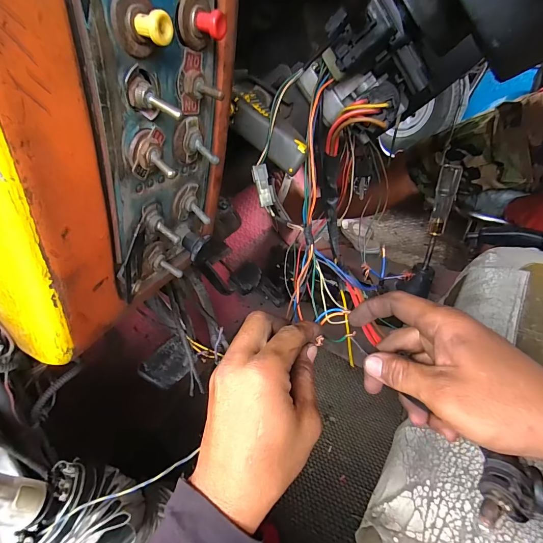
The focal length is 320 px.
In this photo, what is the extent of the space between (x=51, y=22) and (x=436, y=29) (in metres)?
0.25

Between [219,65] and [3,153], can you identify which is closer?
[3,153]

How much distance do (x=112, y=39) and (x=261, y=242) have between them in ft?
2.92

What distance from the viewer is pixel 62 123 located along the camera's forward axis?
0.14 meters

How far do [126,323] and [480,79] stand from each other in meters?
2.77

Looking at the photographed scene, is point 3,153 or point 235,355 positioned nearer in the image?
point 3,153

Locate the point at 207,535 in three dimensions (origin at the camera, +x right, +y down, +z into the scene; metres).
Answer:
(-0.036, 0.150, 0.182)

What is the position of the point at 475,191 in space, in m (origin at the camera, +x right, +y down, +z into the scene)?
(0.498, -0.194, 0.783)

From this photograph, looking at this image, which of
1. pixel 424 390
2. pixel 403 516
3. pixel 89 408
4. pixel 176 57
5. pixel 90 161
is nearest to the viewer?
pixel 90 161

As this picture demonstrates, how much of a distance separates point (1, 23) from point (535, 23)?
0.886 ft

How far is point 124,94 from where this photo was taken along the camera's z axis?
15.8cm

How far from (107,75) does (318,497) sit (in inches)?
23.39

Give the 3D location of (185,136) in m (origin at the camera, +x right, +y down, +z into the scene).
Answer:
(-0.055, -0.086, 0.204)

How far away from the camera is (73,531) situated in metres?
0.27

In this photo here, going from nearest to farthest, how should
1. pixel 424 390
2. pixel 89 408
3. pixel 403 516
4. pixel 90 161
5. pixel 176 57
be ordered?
pixel 90 161 → pixel 176 57 → pixel 424 390 → pixel 403 516 → pixel 89 408

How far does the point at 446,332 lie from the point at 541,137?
675 millimetres

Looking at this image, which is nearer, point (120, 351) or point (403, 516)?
point (403, 516)

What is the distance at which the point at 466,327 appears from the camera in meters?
0.20

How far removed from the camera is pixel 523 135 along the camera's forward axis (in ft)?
2.14

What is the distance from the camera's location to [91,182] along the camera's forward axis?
0.16 metres

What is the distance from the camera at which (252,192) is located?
3.323 feet

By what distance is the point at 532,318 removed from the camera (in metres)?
0.34

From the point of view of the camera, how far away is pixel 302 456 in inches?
8.34
